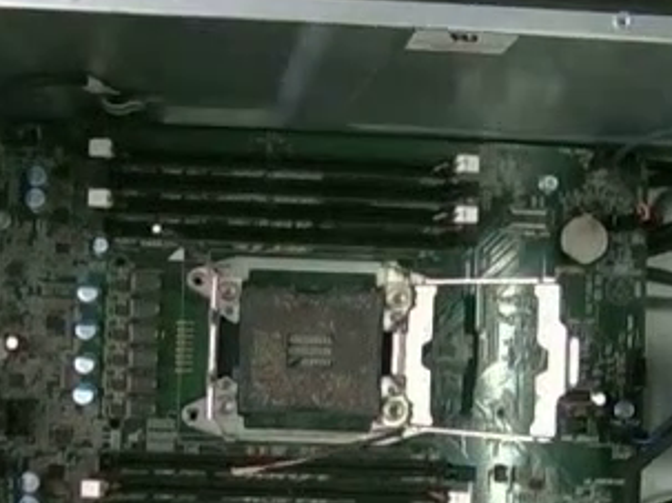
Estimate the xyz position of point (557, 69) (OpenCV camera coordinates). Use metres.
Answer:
(0.065, -0.054, 0.277)

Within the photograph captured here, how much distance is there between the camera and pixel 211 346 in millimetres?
353

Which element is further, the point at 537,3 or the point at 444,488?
the point at 444,488

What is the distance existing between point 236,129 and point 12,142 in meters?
0.092

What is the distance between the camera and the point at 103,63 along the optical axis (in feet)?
0.901

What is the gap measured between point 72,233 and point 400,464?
16.5 centimetres

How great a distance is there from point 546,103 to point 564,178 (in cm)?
7.4

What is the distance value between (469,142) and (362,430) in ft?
0.422

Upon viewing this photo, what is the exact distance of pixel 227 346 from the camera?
357 mm

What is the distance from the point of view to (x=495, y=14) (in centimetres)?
23.1

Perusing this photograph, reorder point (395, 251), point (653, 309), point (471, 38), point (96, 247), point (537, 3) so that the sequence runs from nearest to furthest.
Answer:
point (537, 3) < point (471, 38) < point (96, 247) < point (395, 251) < point (653, 309)

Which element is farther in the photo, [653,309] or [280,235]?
[653,309]

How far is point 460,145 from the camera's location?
0.383 metres

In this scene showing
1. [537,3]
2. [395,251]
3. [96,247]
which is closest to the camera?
[537,3]

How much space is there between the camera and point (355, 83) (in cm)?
29.4

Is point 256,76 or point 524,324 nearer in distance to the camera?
point 256,76

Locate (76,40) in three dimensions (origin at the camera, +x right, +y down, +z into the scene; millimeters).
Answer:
(-74, -60, 249)

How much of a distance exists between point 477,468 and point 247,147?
6.50 inches

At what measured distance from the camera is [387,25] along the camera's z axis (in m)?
0.229

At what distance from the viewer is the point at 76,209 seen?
354mm

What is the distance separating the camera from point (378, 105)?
329 millimetres

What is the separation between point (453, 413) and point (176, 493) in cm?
11.9

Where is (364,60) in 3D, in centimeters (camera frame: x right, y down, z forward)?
(0.8, -5.6, 26.9)
